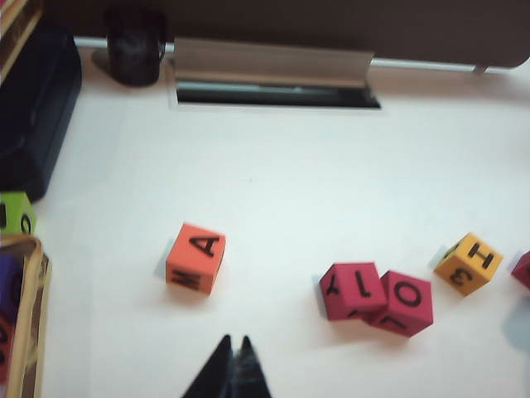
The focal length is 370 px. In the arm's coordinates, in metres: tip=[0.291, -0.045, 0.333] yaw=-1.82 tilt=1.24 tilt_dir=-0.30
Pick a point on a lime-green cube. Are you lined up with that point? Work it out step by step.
Lime-green cube: pixel (17, 215)
Where the gripper would land, going straight down: below the picture
Gap right in the picture ≈ -0.212 m
Gap up in the picture ≈ 0.200 m
Picture right, in the arm's axes = (cos(yaw), sin(yaw)) = (cos(-1.82), sin(-1.82)) = (-0.247, -0.969)
Picture up, in the arm's axes = (-sin(yaw), cos(yaw)) = (0.969, -0.247)
Move = gap right * picture right + gap up * picture up = -0.212 * (-0.247, -0.969) + 0.200 * (0.969, -0.247) = (0.246, 0.156) m
Target = tip + move = (0.291, -0.045) + (0.246, 0.156) = (0.537, 0.111) m
Length of the move = sqrt(0.246^2 + 0.156^2) = 0.291 m
Lined up (within 0.02 m)? 0.291 >= 0.02, so no
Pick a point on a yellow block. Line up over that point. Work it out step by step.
Yellow block: pixel (468, 265)
Where the gripper would land, going straight down: below the picture
Gap right in the picture ≈ 0.288 m
Gap up in the picture ≈ 0.217 m
Picture right, in the arm's axes = (cos(yaw), sin(yaw)) = (cos(-1.82), sin(-1.82)) = (-0.247, -0.969)
Picture up, in the arm's axes = (-sin(yaw), cos(yaw)) = (0.969, -0.247)
Move = gap right * picture right + gap up * picture up = 0.288 * (-0.247, -0.969) + 0.217 * (0.969, -0.247) = (0.139, -0.333) m
Target = tip + move = (0.291, -0.045) + (0.139, -0.333) = (0.430, -0.378) m
Length of the move = sqrt(0.139^2 + (-0.333)^2) = 0.361 m
Lined up before moving (within 0.02 m)? 0.361 >= 0.02, so no
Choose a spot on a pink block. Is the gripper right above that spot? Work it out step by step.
Pink block: pixel (350, 285)
Where the gripper would land, going straight down: below the picture
Gap right in the picture ≈ 0.133 m
Gap up in the picture ≈ 0.168 m
Picture right, in the arm's axes = (cos(yaw), sin(yaw)) = (cos(-1.82), sin(-1.82)) = (-0.247, -0.969)
Picture up, in the arm's axes = (-sin(yaw), cos(yaw)) = (0.969, -0.247)
Move = gap right * picture right + gap up * picture up = 0.133 * (-0.247, -0.969) + 0.168 * (0.969, -0.247) = (0.130, -0.170) m
Target = tip + move = (0.291, -0.045) + (0.130, -0.170) = (0.421, -0.215) m
Length of the move = sqrt(0.130^2 + (-0.170)^2) = 0.214 m
Lined up (within 0.02 m)? 0.214 >= 0.02, so no
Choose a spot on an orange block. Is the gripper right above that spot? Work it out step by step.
Orange block: pixel (194, 259)
Where the gripper would land, going straight down: below the picture
Gap right in the picture ≈ -0.035 m
Gap up in the picture ≈ 0.175 m
Picture right, in the arm's axes = (cos(yaw), sin(yaw)) = (cos(-1.82), sin(-1.82)) = (-0.247, -0.969)
Picture up, in the arm's axes = (-sin(yaw), cos(yaw)) = (0.969, -0.247)
Move = gap right * picture right + gap up * picture up = -0.035 * (-0.247, -0.969) + 0.175 * (0.969, -0.247) = (0.178, -0.009) m
Target = tip + move = (0.291, -0.045) + (0.178, -0.009) = (0.469, -0.054) m
Length of the move = sqrt(0.178^2 + (-0.009)^2) = 0.178 m
Lined up (within 0.02 m)? 0.178 >= 0.02, so no
